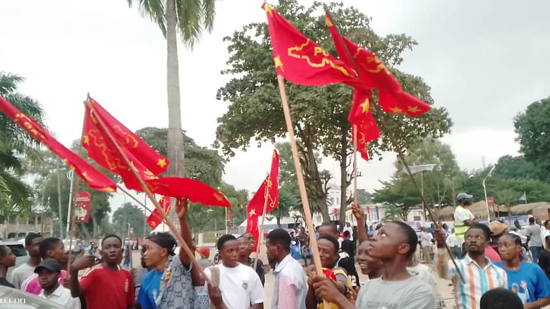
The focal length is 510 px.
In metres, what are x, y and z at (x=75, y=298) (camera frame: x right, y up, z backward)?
(-1.85, -1.34, -4.70)

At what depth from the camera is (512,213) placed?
44956mm

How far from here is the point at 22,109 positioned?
15525mm

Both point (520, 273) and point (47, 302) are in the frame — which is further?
point (520, 273)

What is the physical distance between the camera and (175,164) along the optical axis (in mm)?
11637

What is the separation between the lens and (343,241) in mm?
12533

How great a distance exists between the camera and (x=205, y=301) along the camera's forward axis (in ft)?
14.4

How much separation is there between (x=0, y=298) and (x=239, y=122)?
53.5 feet

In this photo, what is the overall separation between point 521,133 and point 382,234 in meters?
55.8

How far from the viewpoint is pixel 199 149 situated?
43.5 metres

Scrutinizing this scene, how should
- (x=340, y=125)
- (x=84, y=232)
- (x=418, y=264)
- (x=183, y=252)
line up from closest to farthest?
(x=183, y=252)
(x=418, y=264)
(x=340, y=125)
(x=84, y=232)

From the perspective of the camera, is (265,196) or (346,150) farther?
(346,150)

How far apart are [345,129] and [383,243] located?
17.7 metres

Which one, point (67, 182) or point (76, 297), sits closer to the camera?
point (76, 297)

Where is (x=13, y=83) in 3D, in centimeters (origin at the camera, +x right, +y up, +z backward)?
(-852, 230, -1649)

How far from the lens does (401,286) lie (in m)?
2.87

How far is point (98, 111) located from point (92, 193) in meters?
51.4

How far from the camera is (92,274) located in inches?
183

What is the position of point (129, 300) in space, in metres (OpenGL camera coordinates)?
(-1.35, -1.36, -4.74)

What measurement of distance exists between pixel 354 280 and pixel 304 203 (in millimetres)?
1962

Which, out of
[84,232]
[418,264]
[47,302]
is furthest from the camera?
[84,232]

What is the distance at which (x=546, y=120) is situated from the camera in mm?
50732

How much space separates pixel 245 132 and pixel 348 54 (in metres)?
15.5
